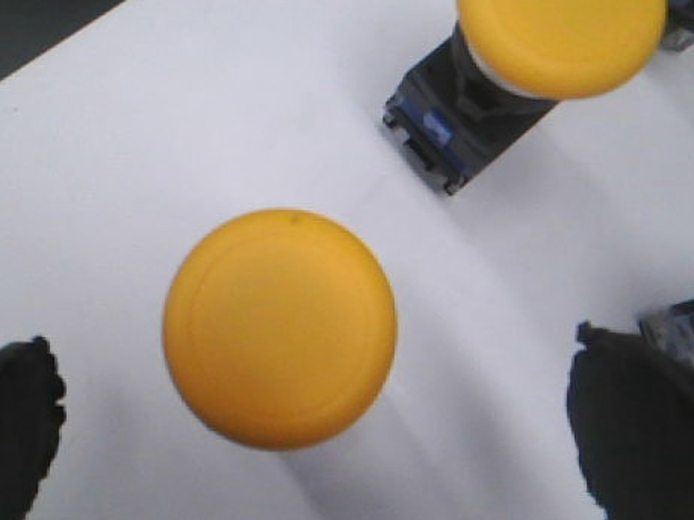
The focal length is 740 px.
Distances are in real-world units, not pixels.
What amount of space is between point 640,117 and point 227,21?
0.390ft

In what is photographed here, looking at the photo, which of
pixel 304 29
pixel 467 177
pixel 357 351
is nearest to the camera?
pixel 357 351

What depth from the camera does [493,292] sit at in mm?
201

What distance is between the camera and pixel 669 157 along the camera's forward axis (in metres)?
0.212

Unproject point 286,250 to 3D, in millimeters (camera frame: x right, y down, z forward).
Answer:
(-10, -2, 122)

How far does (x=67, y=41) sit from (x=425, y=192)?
106 millimetres

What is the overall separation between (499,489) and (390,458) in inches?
1.12

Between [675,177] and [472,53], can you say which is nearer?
[472,53]

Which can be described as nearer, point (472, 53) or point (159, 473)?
point (472, 53)

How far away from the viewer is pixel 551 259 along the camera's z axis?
0.204 metres

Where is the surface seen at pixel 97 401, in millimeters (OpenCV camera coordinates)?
(-62, 35, 186)

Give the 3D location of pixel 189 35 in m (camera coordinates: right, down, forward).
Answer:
(-0.044, -0.062, 0.202)

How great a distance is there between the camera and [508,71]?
13.2 centimetres

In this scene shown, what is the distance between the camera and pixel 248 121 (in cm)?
20.0

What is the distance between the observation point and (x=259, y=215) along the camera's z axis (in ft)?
0.407

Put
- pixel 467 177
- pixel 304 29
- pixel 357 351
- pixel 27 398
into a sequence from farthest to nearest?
pixel 304 29, pixel 467 177, pixel 357 351, pixel 27 398

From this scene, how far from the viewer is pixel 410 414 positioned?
194 millimetres

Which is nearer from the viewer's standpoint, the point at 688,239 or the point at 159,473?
the point at 159,473

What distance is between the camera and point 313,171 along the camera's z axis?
200 millimetres

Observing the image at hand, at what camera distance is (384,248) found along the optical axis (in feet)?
0.655

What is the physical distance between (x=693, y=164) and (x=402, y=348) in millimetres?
97

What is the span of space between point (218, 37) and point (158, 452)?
11.1 cm

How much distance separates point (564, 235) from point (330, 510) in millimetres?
95
